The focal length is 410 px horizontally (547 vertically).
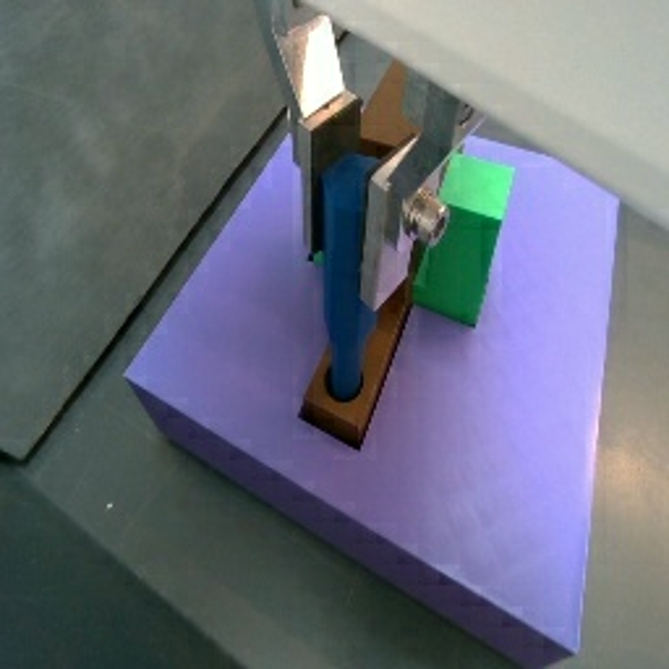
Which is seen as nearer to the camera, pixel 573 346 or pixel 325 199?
pixel 325 199

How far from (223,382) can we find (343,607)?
10.8cm

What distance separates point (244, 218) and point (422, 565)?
0.194 m

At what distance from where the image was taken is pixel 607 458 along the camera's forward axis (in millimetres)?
235

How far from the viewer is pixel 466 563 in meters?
0.166

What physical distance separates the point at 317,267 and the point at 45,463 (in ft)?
0.662

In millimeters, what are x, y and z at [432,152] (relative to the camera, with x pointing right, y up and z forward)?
(27, 35, 104)

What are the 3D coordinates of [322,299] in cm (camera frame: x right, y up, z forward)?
(-0.2, 1.7, 23.8)

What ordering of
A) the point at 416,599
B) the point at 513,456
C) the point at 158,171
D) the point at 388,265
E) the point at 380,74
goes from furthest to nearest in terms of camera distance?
the point at 380,74 > the point at 158,171 > the point at 416,599 > the point at 513,456 > the point at 388,265

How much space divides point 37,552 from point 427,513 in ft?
0.594

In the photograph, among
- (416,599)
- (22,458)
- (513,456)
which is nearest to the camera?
(513,456)

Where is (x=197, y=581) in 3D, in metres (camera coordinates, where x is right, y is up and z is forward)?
(-0.071, -0.100, 0.223)

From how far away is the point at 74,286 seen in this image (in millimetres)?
289

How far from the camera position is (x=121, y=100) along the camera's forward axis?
12.72 inches

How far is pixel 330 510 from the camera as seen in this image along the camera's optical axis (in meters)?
0.186

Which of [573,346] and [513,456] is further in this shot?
[573,346]

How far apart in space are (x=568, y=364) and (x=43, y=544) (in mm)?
271

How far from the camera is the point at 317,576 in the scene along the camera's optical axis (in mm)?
219

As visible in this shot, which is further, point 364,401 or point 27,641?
point 364,401

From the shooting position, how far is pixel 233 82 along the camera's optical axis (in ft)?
1.283

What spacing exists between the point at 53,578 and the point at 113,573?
4.0 centimetres

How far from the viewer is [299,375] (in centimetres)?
21.5

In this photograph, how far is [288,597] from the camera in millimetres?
215
